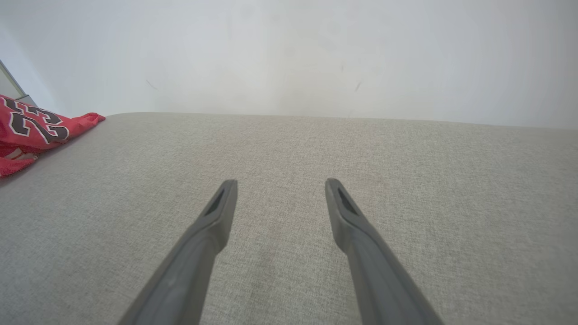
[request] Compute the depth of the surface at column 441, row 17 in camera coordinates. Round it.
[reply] That's 32 cm.
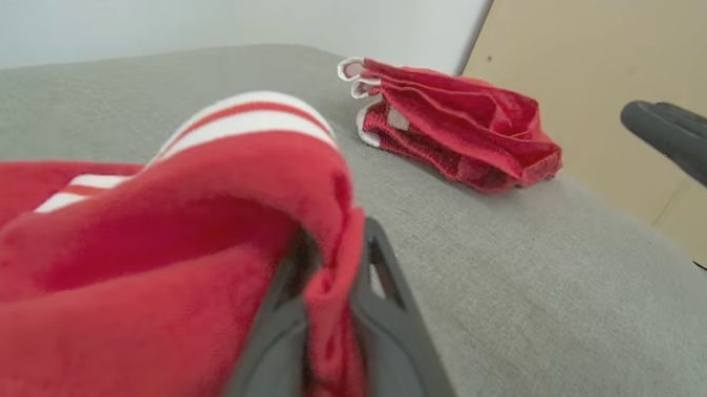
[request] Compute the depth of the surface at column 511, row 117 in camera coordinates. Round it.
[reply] That's 33 cm.
